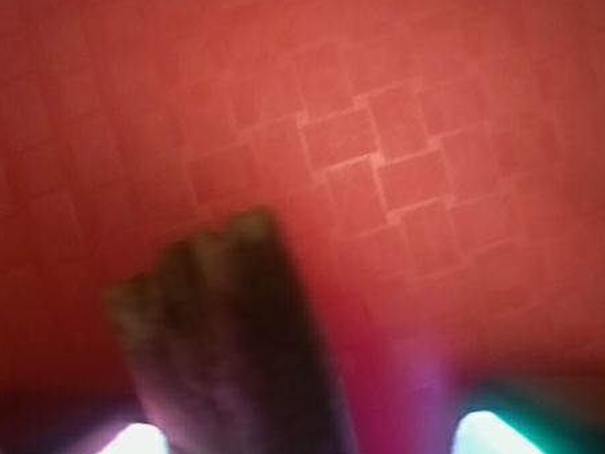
[request] what is distance of the spot at pixel x=107, y=37 to the camera
Answer in cm. No need to be exact.
[reply] It's roughly 7 cm from the lens.
[request] Is the camera more than 5 cm away from the spot at pixel x=39, y=275? Answer yes or no.
[reply] Yes
[request] How far from the camera would you say the spot at pixel x=6, y=306 is (cm)? No need to be exact.
[reply] About 7 cm from the camera.
[request] Check whether the distance from the camera to the spot at pixel x=8, y=218 exceeds 9 cm. Answer yes or no.
[reply] No
[request] distance camera the spot at pixel x=151, y=178
Answer in cm. No need to be exact.
[reply] I'd say 7 cm.
[request] What is the depth value of the spot at pixel x=30, y=143 (cm)? No need to be exact.
[reply] Roughly 7 cm from the viewpoint.
